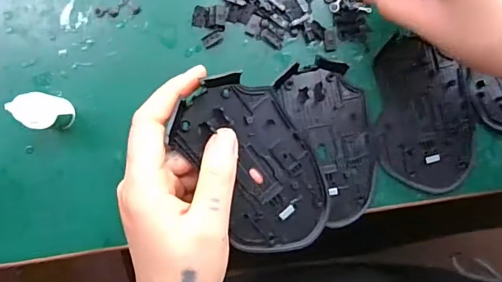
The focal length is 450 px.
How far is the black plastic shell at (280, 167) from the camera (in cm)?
27.1
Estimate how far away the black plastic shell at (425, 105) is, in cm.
32.8
